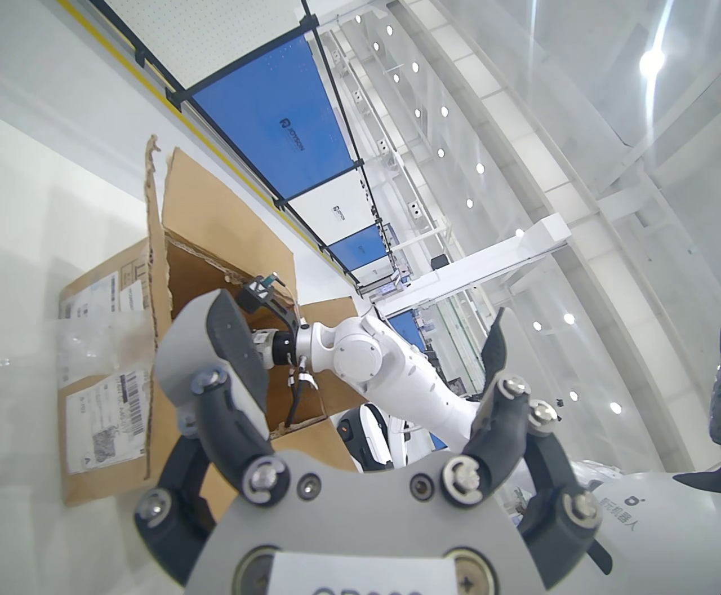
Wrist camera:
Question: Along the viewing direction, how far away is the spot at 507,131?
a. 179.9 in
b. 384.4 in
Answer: a

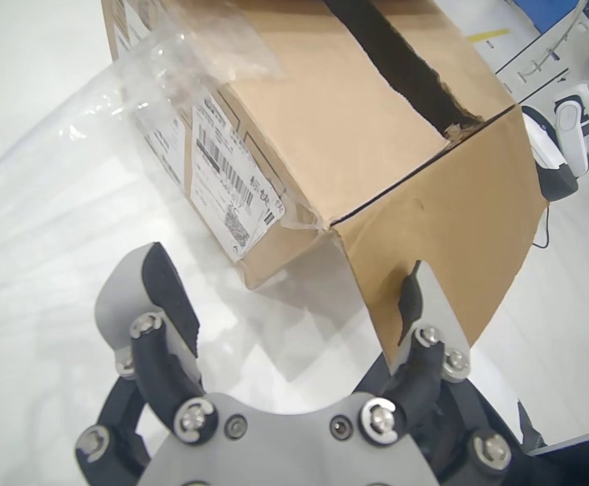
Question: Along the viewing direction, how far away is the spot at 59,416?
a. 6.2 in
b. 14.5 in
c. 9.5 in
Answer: a

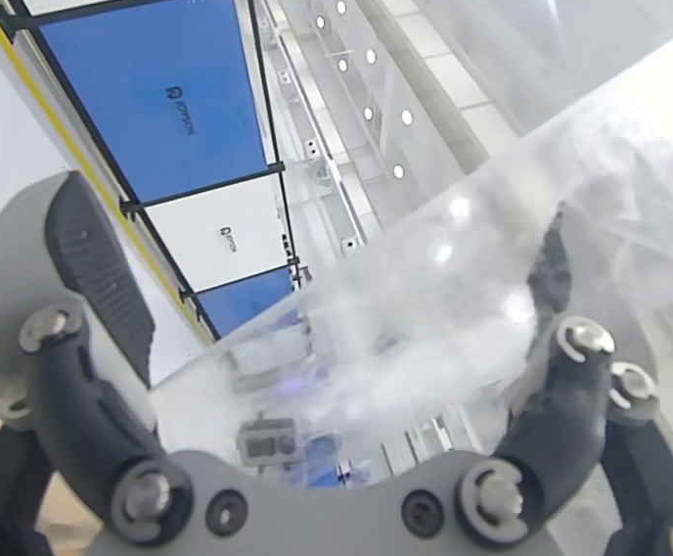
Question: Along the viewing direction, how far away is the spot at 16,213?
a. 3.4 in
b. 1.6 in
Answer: a

